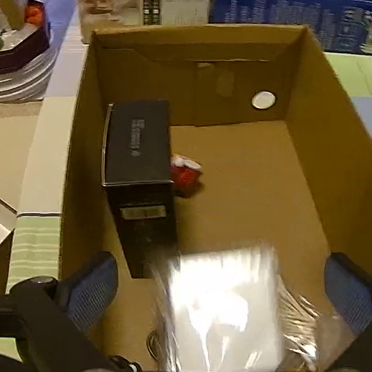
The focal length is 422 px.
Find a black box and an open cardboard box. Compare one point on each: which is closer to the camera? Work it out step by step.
Black box: pixel (138, 161), depth ≈ 26.4 cm
Open cardboard box: pixel (352, 138), depth ≈ 32.4 cm
Comparison: 26.4 < 32.4
Answer: black box
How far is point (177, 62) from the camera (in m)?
0.41
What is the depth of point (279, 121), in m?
0.49
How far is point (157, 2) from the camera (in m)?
0.54
